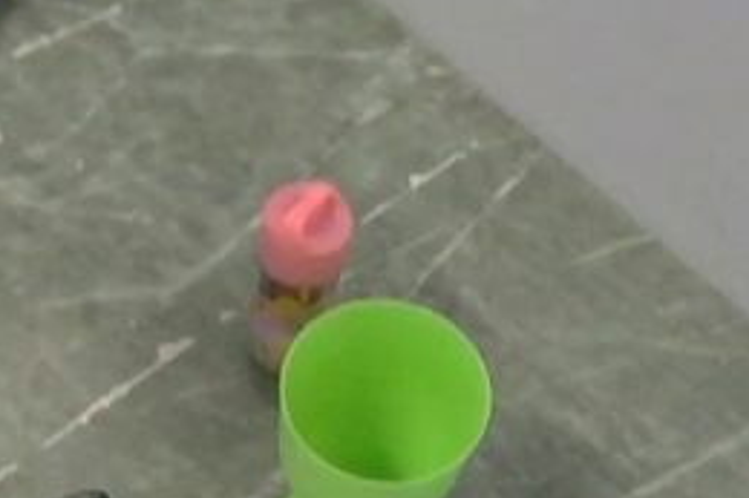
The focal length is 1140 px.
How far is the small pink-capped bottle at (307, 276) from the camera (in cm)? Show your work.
Physical span ≈ 3.8 cm
Opposite edges: (259, 271), (339, 280)
Span in the image = √((339 − 259)² + (280 − 271)²) = 81 px
Distance = focal length × physical span ÷ span in the image = 1140 × 3.8 ÷ 81 = 53.5 cm
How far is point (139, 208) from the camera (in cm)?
65.7
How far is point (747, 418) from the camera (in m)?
0.680
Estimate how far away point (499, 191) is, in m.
0.724
